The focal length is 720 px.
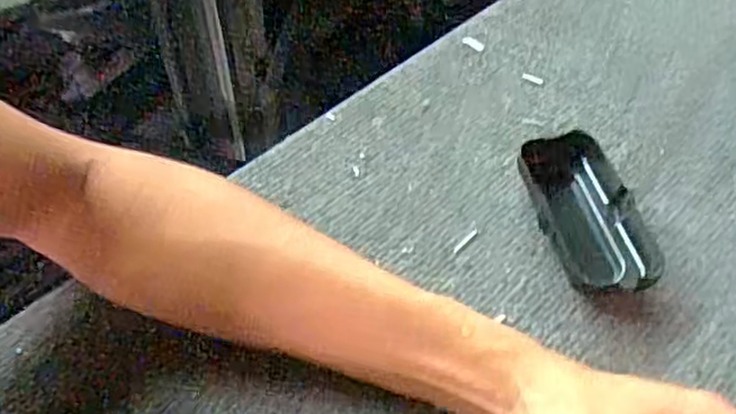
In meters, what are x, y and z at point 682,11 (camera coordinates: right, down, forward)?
(0.243, -0.151, 0.559)

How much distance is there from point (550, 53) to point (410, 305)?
0.883 ft

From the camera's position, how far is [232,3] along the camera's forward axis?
3.350 feet

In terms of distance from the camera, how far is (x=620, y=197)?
42.4 cm

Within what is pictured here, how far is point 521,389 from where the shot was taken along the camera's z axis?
316 mm

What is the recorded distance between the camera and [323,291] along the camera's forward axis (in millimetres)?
344

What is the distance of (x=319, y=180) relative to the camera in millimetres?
456

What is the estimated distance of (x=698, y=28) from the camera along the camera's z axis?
0.546 m

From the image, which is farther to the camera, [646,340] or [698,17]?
[698,17]

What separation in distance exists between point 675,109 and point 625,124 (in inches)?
1.55

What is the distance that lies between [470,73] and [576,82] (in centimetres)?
7.5

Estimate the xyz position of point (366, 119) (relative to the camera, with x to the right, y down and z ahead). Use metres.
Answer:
(-0.001, -0.059, 0.488)

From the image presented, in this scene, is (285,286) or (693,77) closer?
(285,286)

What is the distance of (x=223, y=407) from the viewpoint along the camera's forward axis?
37.3 centimetres

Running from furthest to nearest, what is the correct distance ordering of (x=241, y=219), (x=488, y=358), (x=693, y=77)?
(x=693, y=77), (x=241, y=219), (x=488, y=358)

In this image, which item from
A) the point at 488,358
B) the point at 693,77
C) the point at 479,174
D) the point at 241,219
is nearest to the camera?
the point at 488,358

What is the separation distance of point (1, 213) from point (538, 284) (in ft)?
0.936

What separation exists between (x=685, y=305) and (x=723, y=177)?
0.348 ft

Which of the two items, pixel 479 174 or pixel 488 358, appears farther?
pixel 479 174

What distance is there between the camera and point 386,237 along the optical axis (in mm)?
432

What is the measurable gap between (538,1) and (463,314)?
0.324m

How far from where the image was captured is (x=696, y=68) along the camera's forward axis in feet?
1.700

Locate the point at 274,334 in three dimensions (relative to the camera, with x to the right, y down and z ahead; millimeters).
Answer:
(-46, 63, 356)
